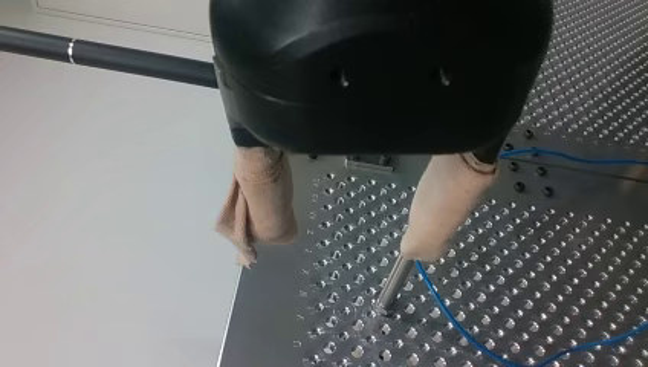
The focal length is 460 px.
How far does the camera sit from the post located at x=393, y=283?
I'd say 12.9 in.
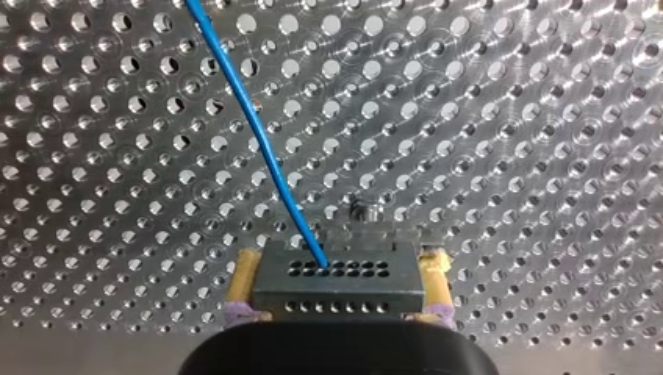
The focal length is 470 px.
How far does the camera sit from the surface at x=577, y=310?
I'd say 11.9 in.
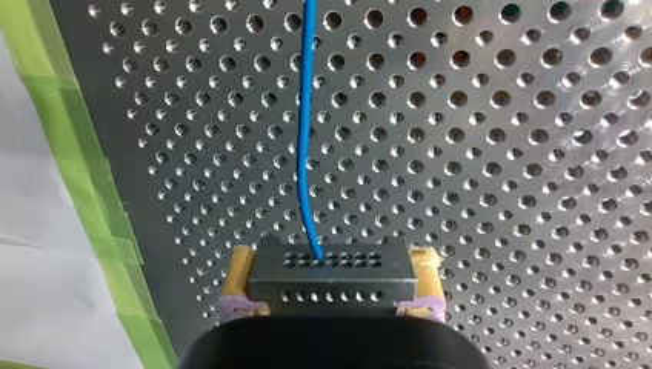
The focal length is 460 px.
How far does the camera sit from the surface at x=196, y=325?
I'd say 15.9 in.
